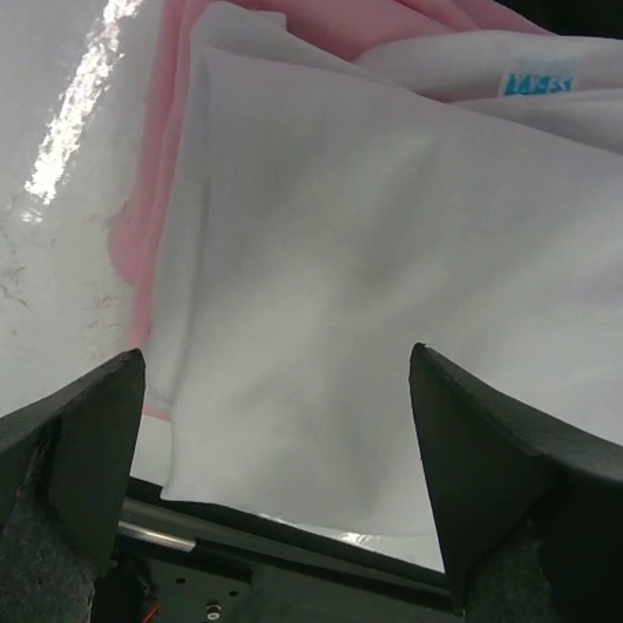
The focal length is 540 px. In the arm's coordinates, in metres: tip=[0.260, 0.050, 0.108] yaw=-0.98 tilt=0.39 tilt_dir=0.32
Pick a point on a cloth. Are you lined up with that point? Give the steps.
Cloth: at (345, 7)
Going straight down, the gripper lands at: (267, 317)
Gap right in the image ≈ 0.028 m
Gap up in the image ≈ 0.086 m
Image right, in the arm's axes = (cos(yaw), sin(yaw)) = (cos(-0.98), sin(-0.98)) = (0.557, -0.830)
Image up, in the arm's axes = (-sin(yaw), cos(yaw)) = (0.830, 0.557)
Move = gap right * image right + gap up * image up = 0.028 * (0.557, -0.830) + 0.086 * (0.830, 0.557) = (0.087, 0.025) m
New position = tip + move = (0.260, 0.050) + (0.087, 0.025) = (0.347, 0.075) m
Length of the move = sqrt(0.087^2 + 0.025^2) = 0.091 m
Lined up (within 0.02 m)? 0.091 >= 0.02, so no
